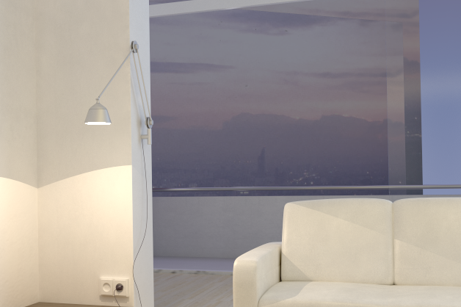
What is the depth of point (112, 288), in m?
4.254
